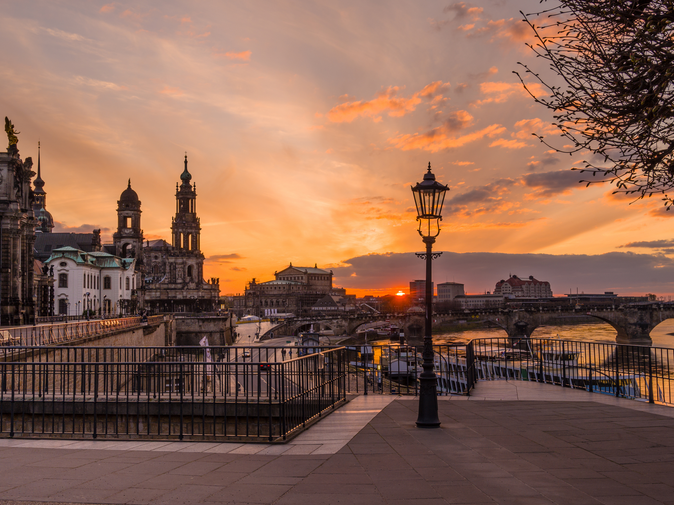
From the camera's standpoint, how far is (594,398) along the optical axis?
12.4 meters

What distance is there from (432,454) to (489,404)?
15.2 feet

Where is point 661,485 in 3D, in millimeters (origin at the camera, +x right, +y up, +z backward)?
(3388, -2439, -6005)

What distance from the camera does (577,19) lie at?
719cm

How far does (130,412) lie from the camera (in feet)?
33.8

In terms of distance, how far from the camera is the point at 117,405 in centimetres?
994

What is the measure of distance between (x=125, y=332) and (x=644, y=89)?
134 feet

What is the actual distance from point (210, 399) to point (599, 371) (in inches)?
350

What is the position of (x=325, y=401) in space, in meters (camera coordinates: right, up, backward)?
(-0.22, -2.88, -10.94)

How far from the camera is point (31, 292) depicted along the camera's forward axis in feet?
158

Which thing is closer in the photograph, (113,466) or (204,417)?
(113,466)

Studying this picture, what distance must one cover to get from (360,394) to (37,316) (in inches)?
2168

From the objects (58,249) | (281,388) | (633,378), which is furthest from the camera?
(58,249)

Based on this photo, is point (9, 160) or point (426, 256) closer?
point (426, 256)

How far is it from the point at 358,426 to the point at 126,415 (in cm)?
373

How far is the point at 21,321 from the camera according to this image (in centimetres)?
4300

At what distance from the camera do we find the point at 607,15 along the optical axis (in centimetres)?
695

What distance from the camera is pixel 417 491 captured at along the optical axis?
5.74 meters

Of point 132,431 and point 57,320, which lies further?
point 57,320

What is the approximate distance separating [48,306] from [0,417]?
6734cm

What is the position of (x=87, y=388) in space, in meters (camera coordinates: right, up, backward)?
(-5.41, -2.96, -12.17)

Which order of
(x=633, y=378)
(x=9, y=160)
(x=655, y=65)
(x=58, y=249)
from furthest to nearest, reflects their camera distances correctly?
(x=58, y=249), (x=9, y=160), (x=633, y=378), (x=655, y=65)

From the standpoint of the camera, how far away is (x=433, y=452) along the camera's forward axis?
24.4ft
